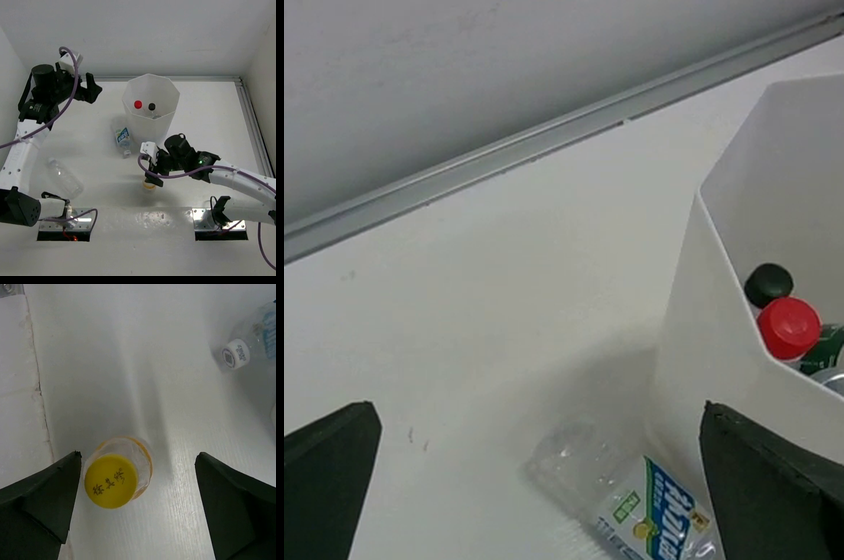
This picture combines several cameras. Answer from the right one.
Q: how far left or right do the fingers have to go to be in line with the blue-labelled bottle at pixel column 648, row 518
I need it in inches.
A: right by 2.9 inches
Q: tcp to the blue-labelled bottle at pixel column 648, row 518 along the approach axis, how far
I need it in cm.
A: 8.7 centimeters
